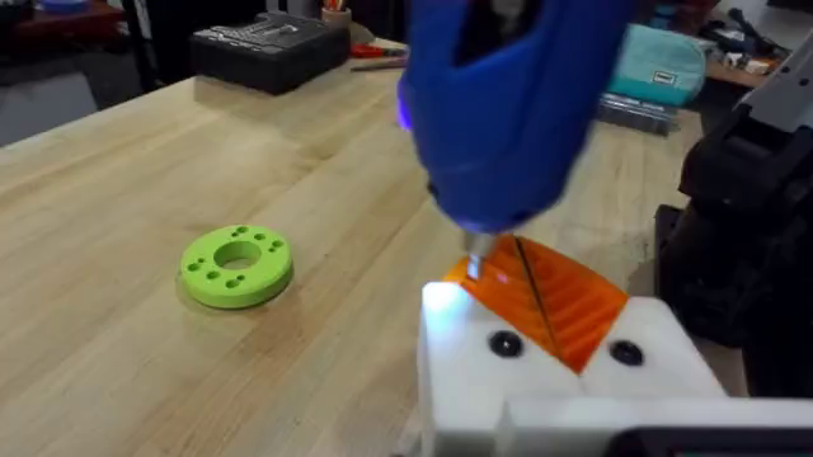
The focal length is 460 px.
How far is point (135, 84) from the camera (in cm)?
264.1
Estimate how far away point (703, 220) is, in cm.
38.3
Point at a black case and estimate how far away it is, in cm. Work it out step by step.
Pixel: (269, 55)
Edge pixels: (192, 36), (338, 65)
Apparent span = √((338 - 192)² + (65 - 36)²) = 149 px
Physical span ≈ 23.5 cm
Distance from the camera = focal length × physical span / apparent span = 460 × 23.5 / 149 = 72.6 cm
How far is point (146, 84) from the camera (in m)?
2.43
